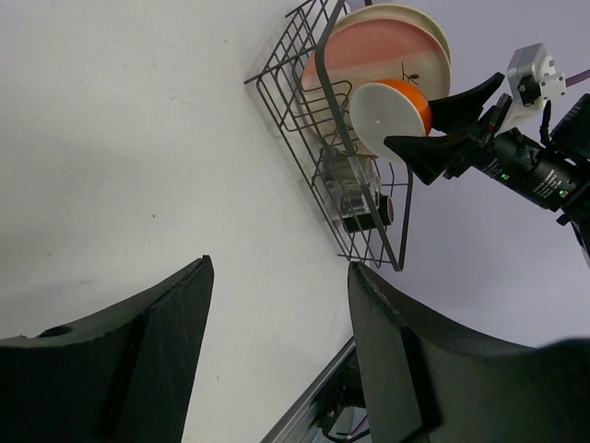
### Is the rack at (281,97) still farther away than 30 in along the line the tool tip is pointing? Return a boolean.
False

